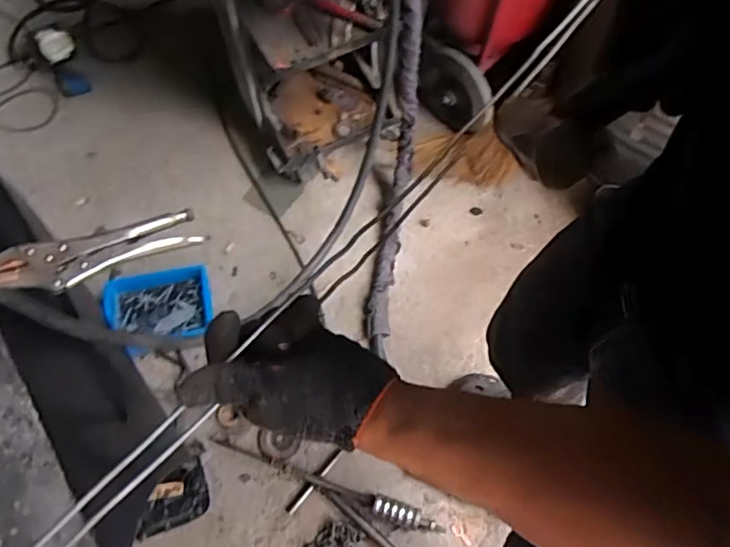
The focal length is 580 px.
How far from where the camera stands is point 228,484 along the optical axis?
1.249 m

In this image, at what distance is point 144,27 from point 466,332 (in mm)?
1284

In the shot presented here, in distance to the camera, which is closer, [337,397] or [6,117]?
[337,397]

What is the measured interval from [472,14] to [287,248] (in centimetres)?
73.0

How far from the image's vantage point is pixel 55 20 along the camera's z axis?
5.859 ft

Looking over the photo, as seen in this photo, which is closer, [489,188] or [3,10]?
[489,188]

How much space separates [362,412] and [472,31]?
1.278m

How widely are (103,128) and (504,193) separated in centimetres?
109.7

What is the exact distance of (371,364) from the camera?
1.340 ft

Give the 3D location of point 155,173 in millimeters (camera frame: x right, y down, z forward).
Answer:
(-541, -259, 1521)

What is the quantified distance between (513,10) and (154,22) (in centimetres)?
104.2

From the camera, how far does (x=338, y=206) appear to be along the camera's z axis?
150.5 centimetres

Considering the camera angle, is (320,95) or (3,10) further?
(3,10)

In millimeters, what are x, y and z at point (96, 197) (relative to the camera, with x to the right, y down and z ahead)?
(-699, -197, 1542)

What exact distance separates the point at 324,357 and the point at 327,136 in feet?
3.832

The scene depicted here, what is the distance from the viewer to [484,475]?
1.119ft

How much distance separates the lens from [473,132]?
1.534 metres

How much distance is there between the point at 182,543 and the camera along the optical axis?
1203mm

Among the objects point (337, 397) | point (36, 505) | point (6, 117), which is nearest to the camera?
point (337, 397)

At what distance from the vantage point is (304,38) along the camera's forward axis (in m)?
1.245

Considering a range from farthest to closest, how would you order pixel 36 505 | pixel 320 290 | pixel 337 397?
pixel 320 290 → pixel 36 505 → pixel 337 397

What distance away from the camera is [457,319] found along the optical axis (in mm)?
1386

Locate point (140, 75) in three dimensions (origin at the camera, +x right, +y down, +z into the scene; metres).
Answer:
(-0.638, -0.562, 1.679)
